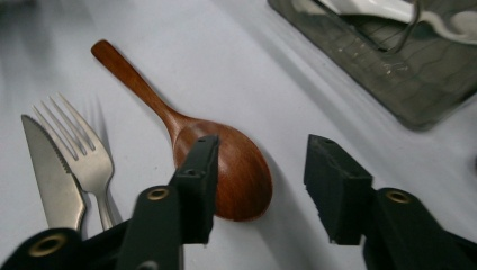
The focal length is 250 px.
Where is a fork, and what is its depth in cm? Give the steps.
Pixel: (87, 155)
Endpoints: (71, 167), (103, 147)
Size in the image = √((103 − 71)² + (167 − 147)²) = 38 px
Actual size ≈ 2.3 cm
Distance = focal length × actual size ÷ size in the image = 250 × 2.3 ÷ 38 = 15.1 cm
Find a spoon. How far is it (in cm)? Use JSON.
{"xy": [244, 186], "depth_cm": 10.2}
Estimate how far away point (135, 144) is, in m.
0.153
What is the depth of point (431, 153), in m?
0.125
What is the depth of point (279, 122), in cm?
14.6
